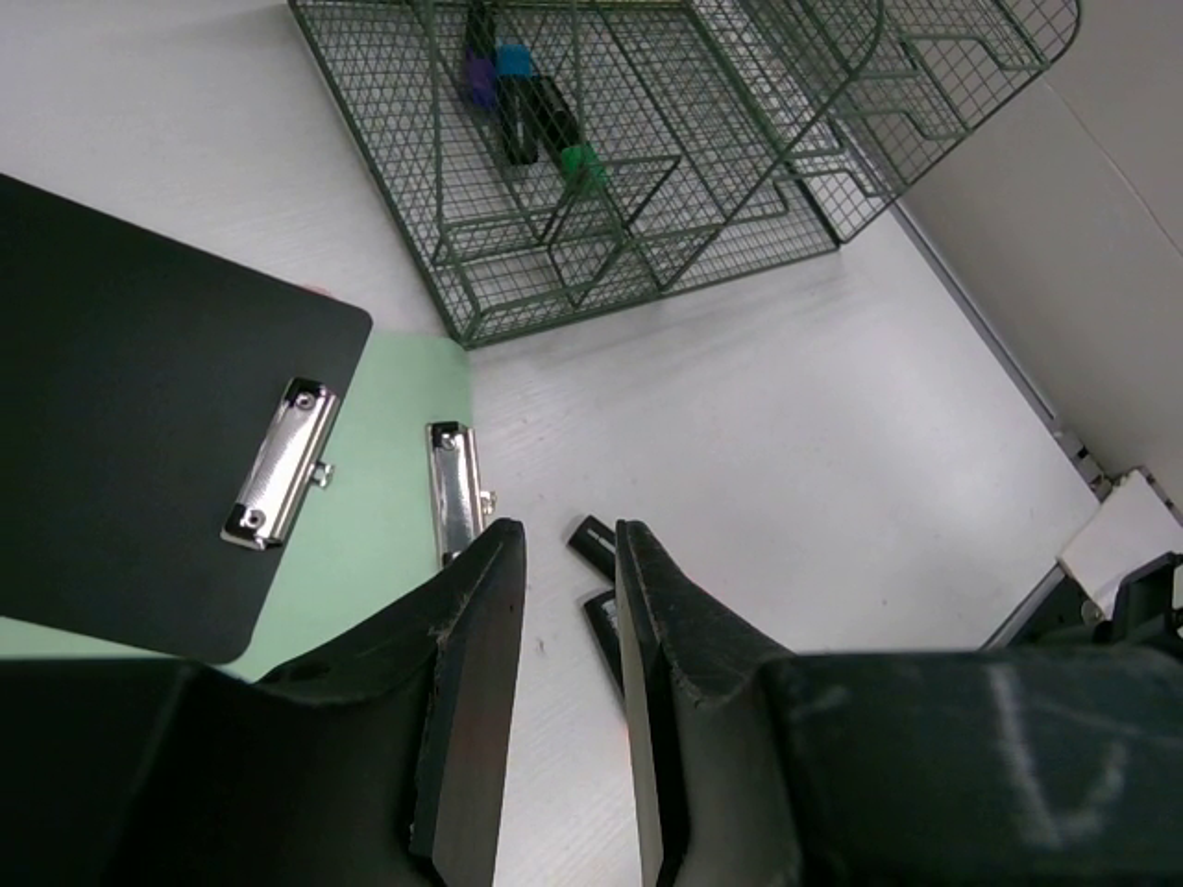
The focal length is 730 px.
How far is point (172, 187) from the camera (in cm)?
42.7
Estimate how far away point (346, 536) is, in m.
0.390
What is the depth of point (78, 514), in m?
0.342
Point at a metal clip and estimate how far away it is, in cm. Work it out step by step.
Location: (289, 462)
Edge pixels: (255, 549), (328, 390)
Apparent size = sqrt((328 - 255)**2 + (549 - 390)**2) = 175 px
Actual size ~ 9.7 cm
Depth = focal length * actual size / apparent size = 730 * 9.7 / 175 = 40.5 cm
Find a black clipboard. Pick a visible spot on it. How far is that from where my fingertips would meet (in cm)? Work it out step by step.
Where the fingertips would meet: at (567, 532), depth ~ 14.9 cm
Black clipboard: at (154, 352), depth ~ 38.5 cm
Forward = object depth - fingertip depth = 38.5 - 14.9 = 23.6 cm
Right of the fingertips ~ -23.1 cm
Down from the fingertips ~ -7.1 cm
Straight-line distance = sqrt(forward**2 + right**2 + down**2) = sqrt(23.6**2 + (-23.1)**2 + (-7.1)**2) = 33.8 cm
